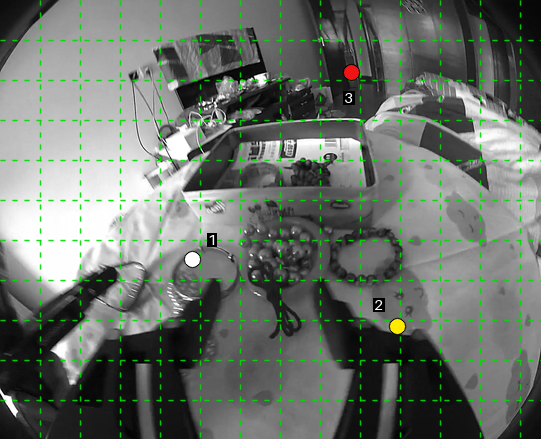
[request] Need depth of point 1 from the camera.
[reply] roughly 202 mm
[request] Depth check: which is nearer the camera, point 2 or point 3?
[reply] point 2
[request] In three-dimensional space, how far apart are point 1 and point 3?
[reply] roughly 4120 mm
